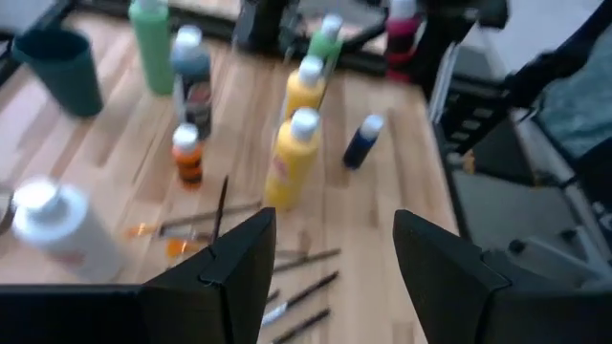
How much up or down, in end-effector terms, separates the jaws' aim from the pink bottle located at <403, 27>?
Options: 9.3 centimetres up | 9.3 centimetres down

9.3 centimetres up

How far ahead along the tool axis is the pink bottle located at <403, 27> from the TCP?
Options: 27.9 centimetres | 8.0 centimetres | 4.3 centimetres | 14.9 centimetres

27.9 centimetres

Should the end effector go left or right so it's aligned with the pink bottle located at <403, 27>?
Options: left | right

right

